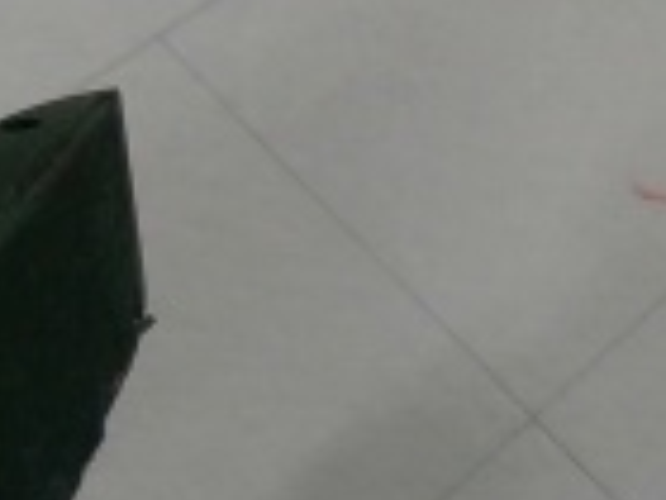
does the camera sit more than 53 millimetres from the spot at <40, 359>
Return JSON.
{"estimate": true}

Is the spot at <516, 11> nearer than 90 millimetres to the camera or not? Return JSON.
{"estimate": false}

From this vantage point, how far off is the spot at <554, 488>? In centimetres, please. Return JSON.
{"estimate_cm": 13.9}

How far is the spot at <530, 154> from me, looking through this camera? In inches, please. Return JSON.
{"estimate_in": 6.5}

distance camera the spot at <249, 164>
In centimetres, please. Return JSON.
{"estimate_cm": 16.9}

